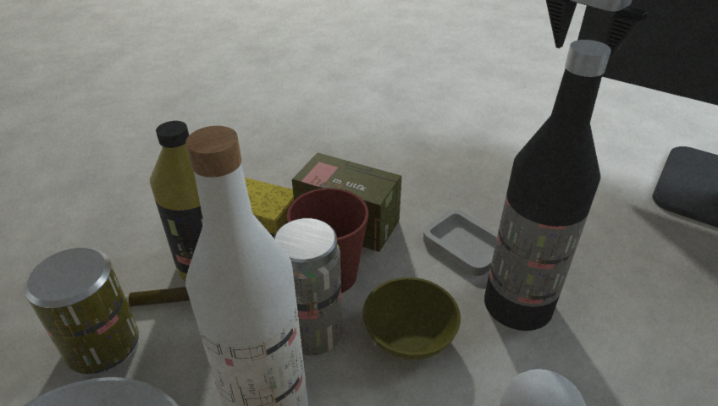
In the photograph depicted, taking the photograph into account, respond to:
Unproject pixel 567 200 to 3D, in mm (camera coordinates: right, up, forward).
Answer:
(179, 2, 468)

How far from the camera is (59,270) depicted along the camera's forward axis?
502 millimetres

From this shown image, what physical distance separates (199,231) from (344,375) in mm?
214

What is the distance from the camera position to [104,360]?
0.53 m

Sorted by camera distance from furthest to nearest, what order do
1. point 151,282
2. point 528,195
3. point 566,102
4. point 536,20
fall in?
point 536,20 → point 151,282 → point 528,195 → point 566,102

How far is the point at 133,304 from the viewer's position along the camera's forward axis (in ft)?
1.97

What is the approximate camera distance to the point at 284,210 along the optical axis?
690mm

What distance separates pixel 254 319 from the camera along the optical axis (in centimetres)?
37.3

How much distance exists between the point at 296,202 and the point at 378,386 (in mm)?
210

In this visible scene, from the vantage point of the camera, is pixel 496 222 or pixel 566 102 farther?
pixel 496 222

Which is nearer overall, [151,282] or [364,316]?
[364,316]

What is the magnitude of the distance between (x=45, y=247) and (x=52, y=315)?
0.788ft

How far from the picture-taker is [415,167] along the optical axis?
0.81 m

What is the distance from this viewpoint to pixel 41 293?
0.48m

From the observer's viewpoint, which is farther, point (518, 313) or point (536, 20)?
point (536, 20)

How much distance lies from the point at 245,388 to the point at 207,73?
0.77 meters

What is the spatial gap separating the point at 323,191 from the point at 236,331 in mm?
262

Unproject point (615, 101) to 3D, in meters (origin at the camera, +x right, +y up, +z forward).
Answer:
(0.454, 0.180, 0.964)

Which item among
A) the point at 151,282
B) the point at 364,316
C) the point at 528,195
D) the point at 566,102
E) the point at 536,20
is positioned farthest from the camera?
the point at 536,20

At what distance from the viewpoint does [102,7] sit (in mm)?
1328

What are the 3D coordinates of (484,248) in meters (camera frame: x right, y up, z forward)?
(0.156, -0.056, 0.675)

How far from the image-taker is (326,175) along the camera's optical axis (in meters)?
0.67

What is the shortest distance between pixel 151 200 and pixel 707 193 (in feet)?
2.51
